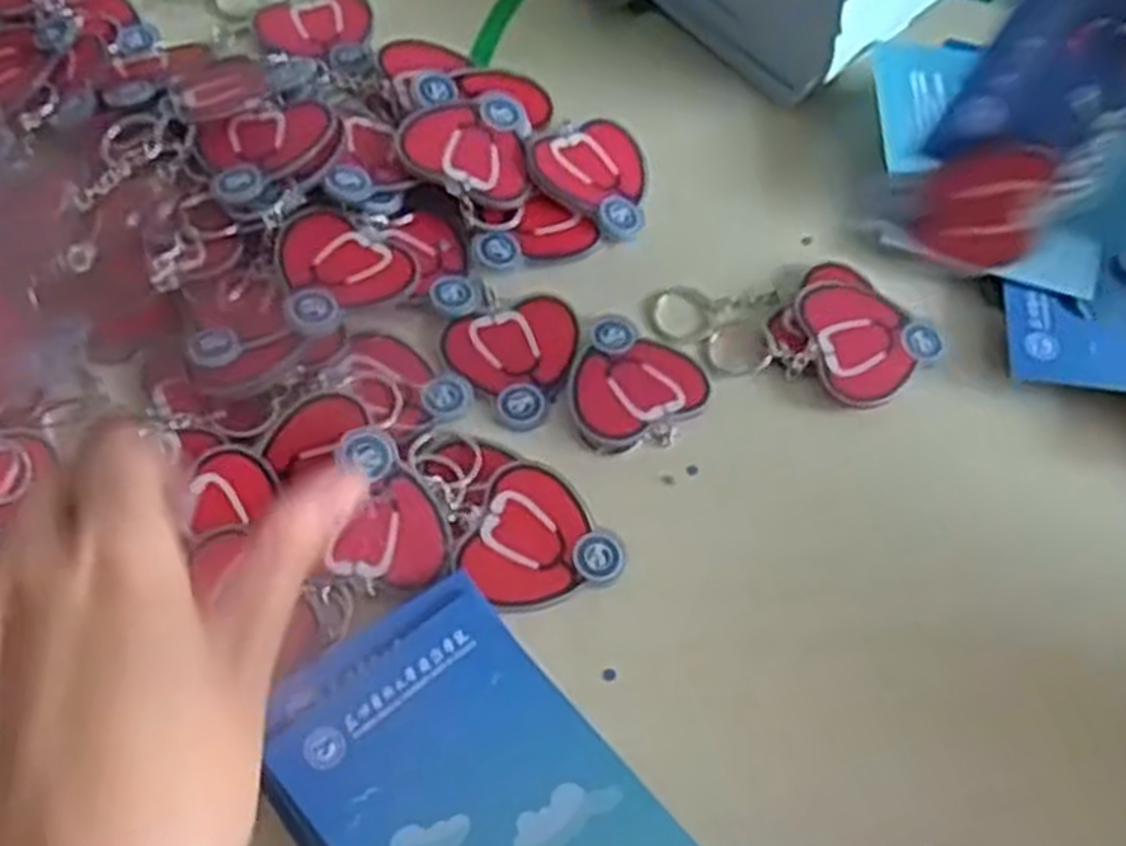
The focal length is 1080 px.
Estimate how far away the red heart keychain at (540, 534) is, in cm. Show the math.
Opposite edges: (499, 469), (607, 582)
Physical size ≈ 5.2 cm
Size in pixels = √((607 - 499)² + (582 - 469)²) = 156 px
Distance = focal length · physical size / size in pixels = 1080 · 5.2 / 156 = 36.0 cm
